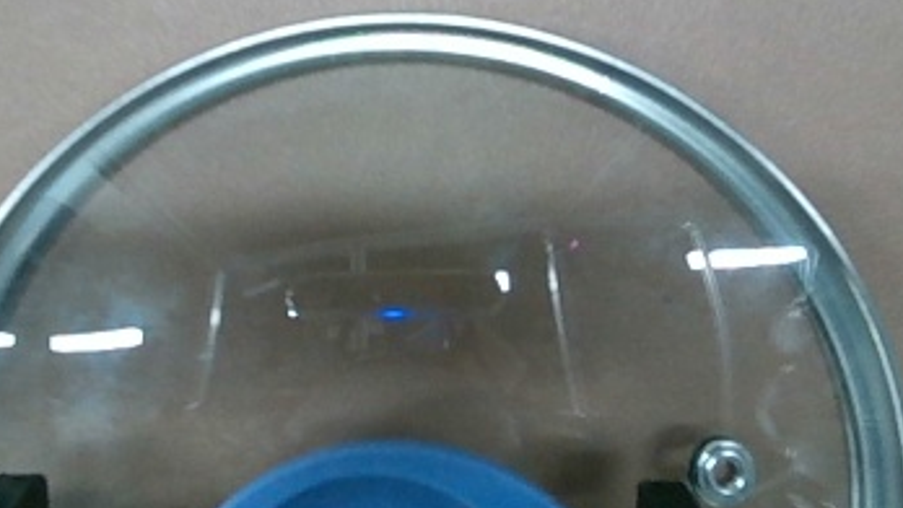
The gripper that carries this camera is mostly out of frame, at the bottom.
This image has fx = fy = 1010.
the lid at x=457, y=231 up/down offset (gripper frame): 42 mm up
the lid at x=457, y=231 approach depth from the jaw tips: 13 mm
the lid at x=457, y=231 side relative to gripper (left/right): Right
